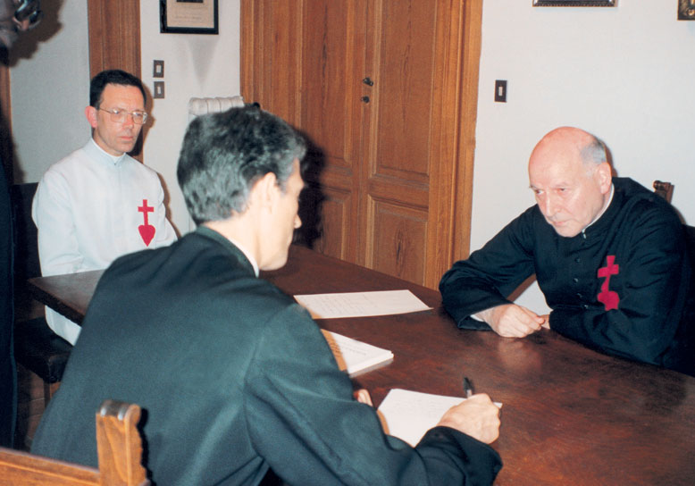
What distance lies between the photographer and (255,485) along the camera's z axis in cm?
120

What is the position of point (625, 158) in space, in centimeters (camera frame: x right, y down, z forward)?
(113, -34, 325)

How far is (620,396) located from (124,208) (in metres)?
2.08

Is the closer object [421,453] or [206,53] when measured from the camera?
[421,453]

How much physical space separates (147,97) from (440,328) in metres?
3.22

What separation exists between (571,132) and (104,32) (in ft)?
10.7

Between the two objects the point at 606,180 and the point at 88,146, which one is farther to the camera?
the point at 88,146

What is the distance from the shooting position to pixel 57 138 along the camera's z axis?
5.07 meters

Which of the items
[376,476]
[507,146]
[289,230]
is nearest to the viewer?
[376,476]

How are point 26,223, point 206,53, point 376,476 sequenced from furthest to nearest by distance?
1. point 206,53
2. point 26,223
3. point 376,476

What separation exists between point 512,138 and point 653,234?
5.22ft

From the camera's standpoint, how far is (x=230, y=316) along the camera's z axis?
1.09m

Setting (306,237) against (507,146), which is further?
(306,237)

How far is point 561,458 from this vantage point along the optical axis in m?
1.37

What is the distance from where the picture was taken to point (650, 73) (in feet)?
10.3

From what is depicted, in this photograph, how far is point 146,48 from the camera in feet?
15.3

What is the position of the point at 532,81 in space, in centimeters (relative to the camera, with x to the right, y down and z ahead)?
(83, -72, 359)

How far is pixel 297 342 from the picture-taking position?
109cm

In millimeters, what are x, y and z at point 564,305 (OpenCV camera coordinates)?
(632, 184, 2347)

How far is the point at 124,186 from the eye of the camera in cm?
310

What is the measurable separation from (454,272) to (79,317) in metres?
1.05

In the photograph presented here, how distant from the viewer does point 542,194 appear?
2.22 m

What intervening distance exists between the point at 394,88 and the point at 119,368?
133 inches
